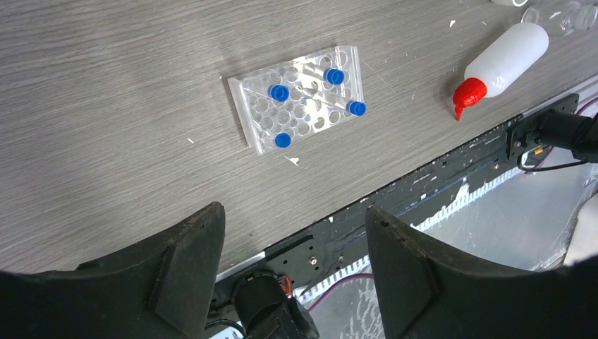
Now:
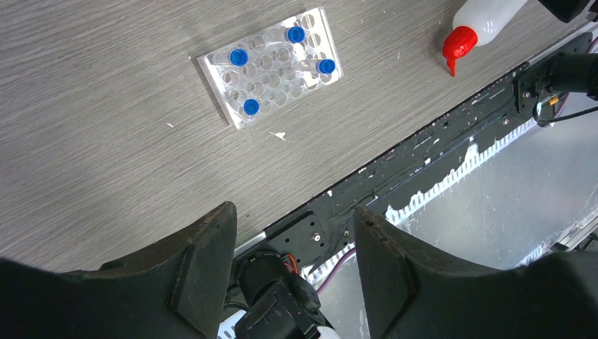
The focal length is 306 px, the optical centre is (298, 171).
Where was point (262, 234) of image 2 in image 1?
[262, 253]
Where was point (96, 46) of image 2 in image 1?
[130, 56]
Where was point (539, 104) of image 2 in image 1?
[526, 153]
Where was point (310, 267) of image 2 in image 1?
[303, 289]
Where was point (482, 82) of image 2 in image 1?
[481, 128]
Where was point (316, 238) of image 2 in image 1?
[313, 262]
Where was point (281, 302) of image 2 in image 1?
[283, 328]
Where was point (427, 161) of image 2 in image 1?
[423, 196]
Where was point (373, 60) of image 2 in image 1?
[390, 98]
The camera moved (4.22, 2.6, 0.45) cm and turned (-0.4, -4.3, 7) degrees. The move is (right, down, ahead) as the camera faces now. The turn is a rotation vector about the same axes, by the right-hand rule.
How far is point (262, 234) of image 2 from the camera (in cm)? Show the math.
Match in image 1: (262, 253)
Lens distortion: small
Corrected for the turn = (262, 253) rotated by (0.4, 4.3, -7) degrees = (295, 253)
Parallax in x = 295 - 262 = 33 px
Pixels from centre = 295 - 298 = -3 px
Depth = (focal length * move right - pixels from centre * move ahead) / parallax = (306 * 4.22 - (-3) * 0.45) / 33 = (1291.32 - (-1.35)) / 33 = 1292.67 / 33 = 39.2 cm
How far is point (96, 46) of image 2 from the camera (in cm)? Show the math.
Match in image 1: (130, 56)
Lens distortion: small
Corrected for the turn = (130, 56) rotated by (0.4, 4.3, -7) degrees = (146, 77)
Parallax in x = 146 - 96 = 50 px
Pixels from centre = 146 - 298 = -152 px
Depth = (focal length * move right - pixels from centre * move ahead) / parallax = (306 * 4.22 - (-152) * 0.45) / 50 = (1291.32 - (-68.4)) / 50 = 1359.72 / 50 = 27.2 cm
